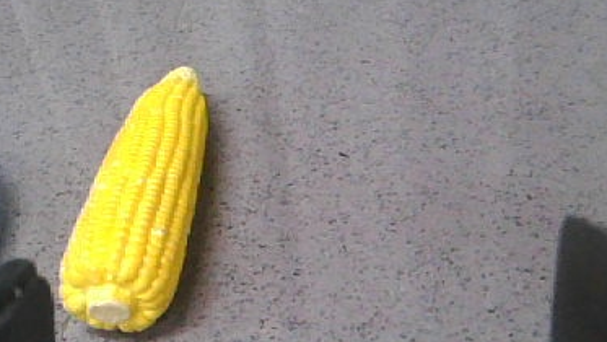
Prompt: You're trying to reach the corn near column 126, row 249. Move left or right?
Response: left

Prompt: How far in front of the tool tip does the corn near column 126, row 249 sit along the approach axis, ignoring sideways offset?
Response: 19.3 cm

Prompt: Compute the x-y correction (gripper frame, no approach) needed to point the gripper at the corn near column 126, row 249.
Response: 7.4 cm to the left, then 10.9 cm down

